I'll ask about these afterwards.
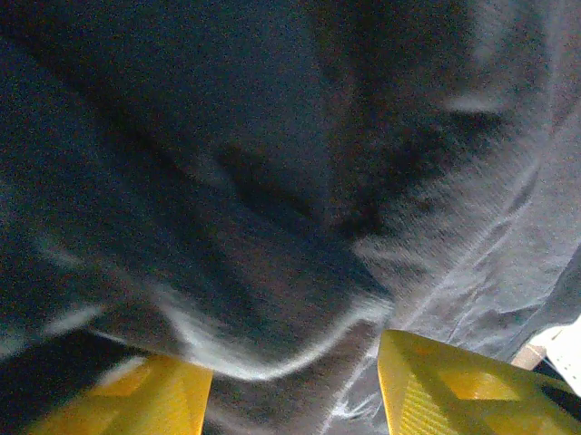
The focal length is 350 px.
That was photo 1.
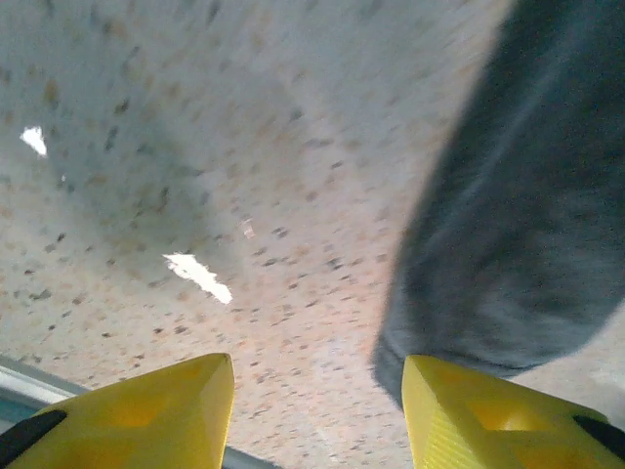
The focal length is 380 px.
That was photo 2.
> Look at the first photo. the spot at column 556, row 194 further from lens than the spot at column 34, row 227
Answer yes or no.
Yes.
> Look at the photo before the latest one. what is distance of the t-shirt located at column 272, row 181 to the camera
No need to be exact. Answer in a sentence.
The t-shirt located at column 272, row 181 is at a depth of 8 centimetres.
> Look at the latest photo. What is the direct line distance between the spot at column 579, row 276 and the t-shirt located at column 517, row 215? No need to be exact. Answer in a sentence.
Taking depth into account, the spot at column 579, row 276 and the t-shirt located at column 517, row 215 are 5 centimetres apart.
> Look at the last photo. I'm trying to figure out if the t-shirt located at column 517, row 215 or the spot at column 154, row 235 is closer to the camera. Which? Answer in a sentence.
Looking at the t-shirt located at column 517, row 215 and the spot at column 154, row 235, what sits nearer the lens is the spot at column 154, row 235.
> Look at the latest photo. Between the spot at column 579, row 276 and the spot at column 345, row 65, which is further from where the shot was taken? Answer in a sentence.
Ranking the spot at column 345, row 65 and the spot at column 579, row 276 by depth, the farther comes out as the spot at column 579, row 276.
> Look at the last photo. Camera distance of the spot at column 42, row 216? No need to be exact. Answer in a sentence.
The spot at column 42, row 216 lies at roughly 9 centimetres from the camera.
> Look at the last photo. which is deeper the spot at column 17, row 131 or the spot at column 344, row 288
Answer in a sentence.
Out of the spot at column 17, row 131 and the spot at column 344, row 288, the one further from the camera is the spot at column 344, row 288.
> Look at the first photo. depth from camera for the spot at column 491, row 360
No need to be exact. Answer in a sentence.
The depth at the spot at column 491, row 360 is 7 centimetres.
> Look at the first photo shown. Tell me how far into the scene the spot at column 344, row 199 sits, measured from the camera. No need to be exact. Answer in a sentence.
The spot at column 344, row 199 lies at roughly 11 centimetres from the camera.
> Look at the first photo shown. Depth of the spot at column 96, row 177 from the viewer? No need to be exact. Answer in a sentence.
The z-distance from the camera to the spot at column 96, row 177 is 6 centimetres.
